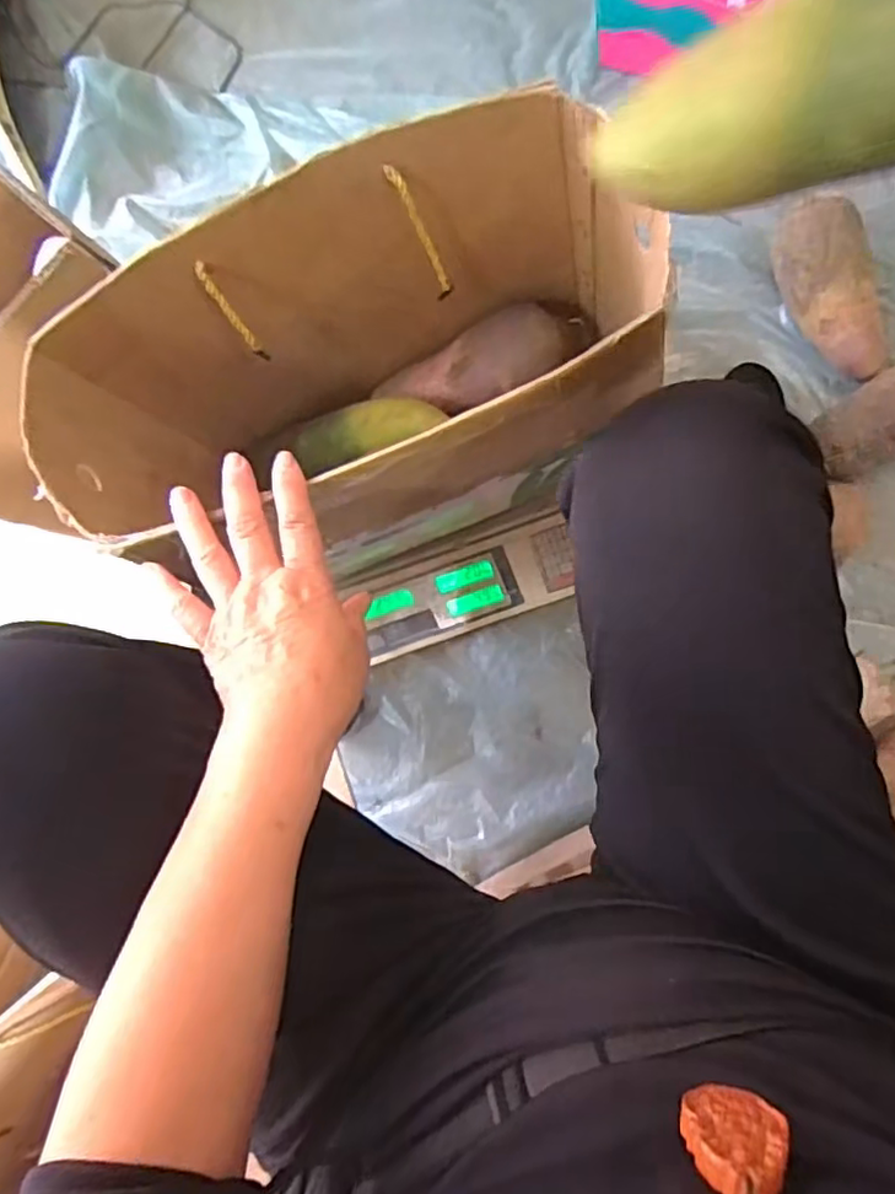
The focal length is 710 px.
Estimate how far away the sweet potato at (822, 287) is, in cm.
68.8
